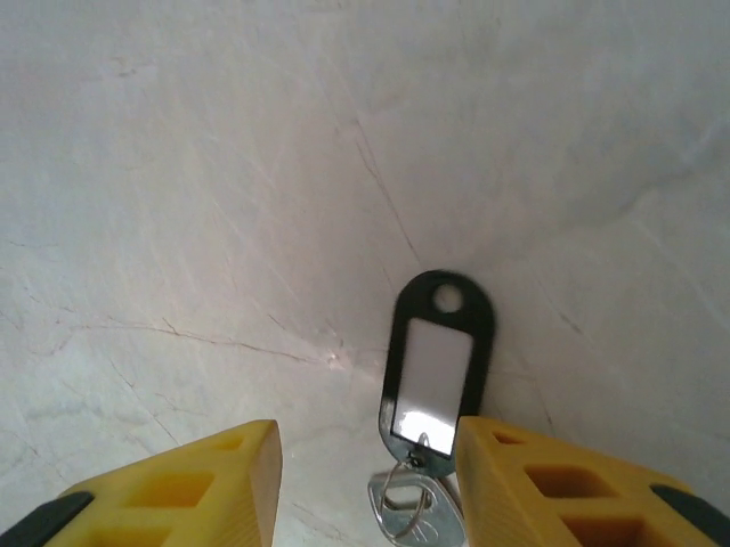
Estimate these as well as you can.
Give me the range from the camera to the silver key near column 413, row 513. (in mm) 111
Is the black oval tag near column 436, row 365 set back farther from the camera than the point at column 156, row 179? No
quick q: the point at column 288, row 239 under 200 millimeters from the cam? Yes
